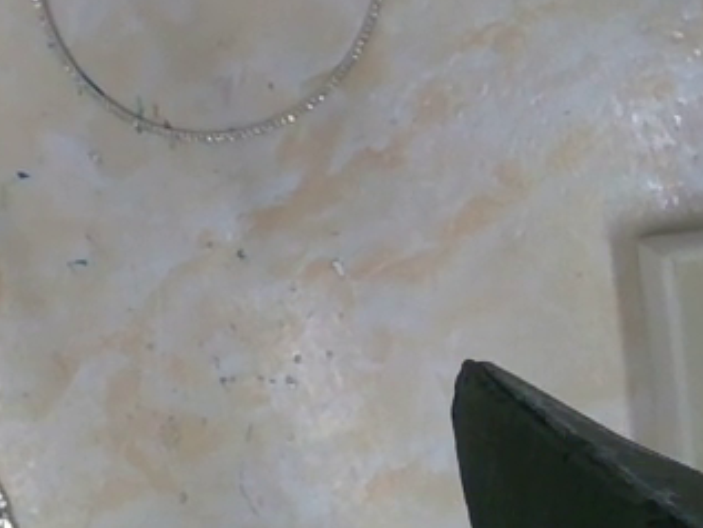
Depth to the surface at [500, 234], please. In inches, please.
About 11.6 inches.
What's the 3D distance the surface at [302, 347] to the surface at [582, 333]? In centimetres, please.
Roughly 8.3 centimetres in a straight line.
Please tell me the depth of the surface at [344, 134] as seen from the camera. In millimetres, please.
About 292 millimetres from the camera.
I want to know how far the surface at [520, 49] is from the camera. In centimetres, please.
Roughly 28.5 centimetres from the viewpoint.
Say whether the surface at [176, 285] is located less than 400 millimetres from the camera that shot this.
Yep
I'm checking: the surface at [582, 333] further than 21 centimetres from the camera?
Yep
